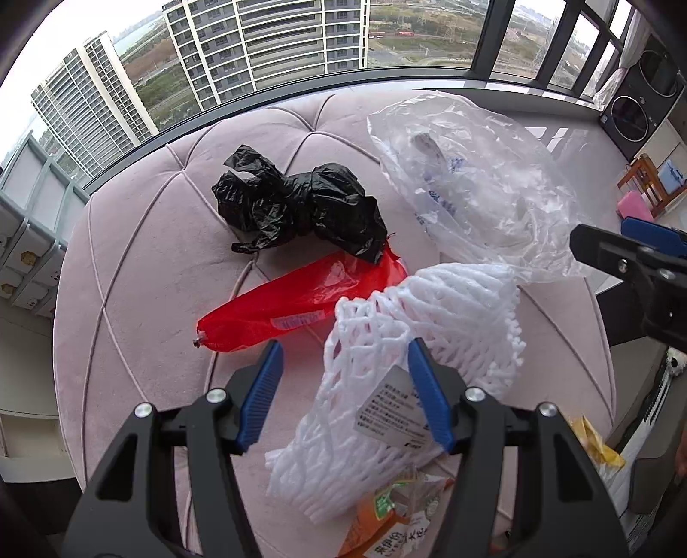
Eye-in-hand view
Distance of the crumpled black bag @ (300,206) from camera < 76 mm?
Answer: No.
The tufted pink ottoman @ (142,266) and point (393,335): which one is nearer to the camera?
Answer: That would be point (393,335).
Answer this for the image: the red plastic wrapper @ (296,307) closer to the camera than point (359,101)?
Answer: Yes.
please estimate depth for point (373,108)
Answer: Maybe 25.5 cm.
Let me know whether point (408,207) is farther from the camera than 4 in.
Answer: Yes.
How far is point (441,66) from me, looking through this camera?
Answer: Roughly 106.3 cm.
